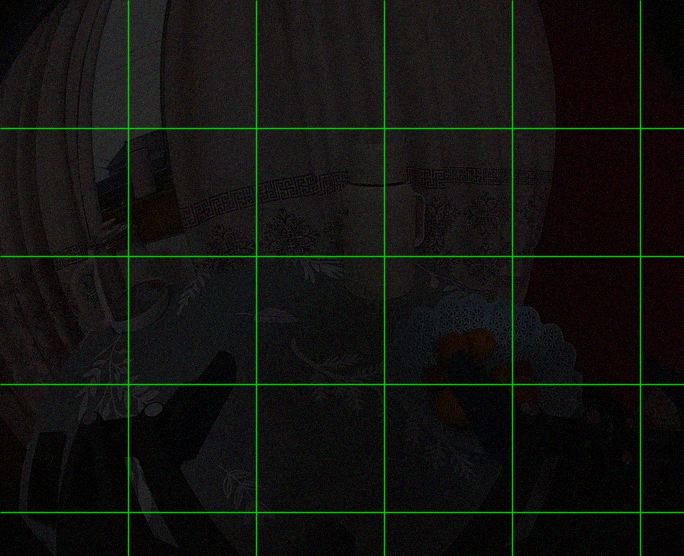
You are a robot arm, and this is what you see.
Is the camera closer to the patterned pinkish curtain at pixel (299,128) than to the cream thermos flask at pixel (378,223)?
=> No.
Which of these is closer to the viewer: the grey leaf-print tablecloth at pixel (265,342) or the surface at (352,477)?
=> The surface at (352,477).
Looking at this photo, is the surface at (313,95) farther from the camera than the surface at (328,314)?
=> Yes.
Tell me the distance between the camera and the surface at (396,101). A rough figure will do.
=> 54 cm.
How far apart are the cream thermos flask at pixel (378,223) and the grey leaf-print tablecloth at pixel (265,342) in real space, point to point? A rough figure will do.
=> 24 cm.
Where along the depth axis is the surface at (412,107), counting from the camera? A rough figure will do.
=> 53 cm.
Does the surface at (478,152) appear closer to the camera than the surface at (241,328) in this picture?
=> No.
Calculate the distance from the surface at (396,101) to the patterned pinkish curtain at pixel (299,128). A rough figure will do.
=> 26 cm.
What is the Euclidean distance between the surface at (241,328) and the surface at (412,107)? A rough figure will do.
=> 62 cm.
